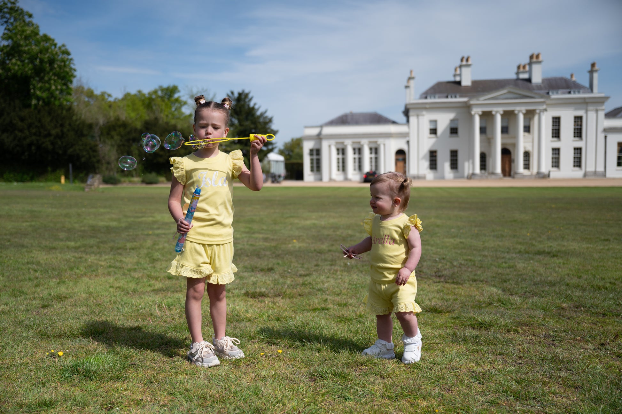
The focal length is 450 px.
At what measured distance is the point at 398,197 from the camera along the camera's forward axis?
3174 mm

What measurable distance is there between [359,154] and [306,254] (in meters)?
49.7

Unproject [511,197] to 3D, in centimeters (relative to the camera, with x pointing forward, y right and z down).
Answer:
(2291, 1028, -51)

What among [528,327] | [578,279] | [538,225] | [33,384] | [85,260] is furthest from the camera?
[538,225]

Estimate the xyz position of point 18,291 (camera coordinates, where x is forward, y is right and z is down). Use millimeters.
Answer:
(4820, -3160, 914)

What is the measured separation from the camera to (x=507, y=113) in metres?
53.3

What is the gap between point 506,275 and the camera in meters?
5.82

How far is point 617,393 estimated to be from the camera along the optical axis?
2584 mm

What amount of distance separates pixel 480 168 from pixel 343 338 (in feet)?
180

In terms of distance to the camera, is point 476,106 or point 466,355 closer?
point 466,355

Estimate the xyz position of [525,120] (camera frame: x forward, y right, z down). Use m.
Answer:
(53.62, 25.72, -10.39)

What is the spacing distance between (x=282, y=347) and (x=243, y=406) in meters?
0.96

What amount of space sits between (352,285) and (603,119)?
195ft

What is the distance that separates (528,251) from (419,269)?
96.3 inches

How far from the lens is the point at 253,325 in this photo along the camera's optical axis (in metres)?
3.88

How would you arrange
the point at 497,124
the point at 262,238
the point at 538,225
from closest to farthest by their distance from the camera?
the point at 262,238
the point at 538,225
the point at 497,124

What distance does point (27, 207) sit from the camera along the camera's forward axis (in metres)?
14.8

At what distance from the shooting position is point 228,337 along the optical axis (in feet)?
10.6

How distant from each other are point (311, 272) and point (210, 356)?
3029 millimetres

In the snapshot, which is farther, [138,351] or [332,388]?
[138,351]

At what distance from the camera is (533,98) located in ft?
168

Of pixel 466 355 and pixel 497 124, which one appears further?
pixel 497 124

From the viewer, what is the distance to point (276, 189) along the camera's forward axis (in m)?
34.9
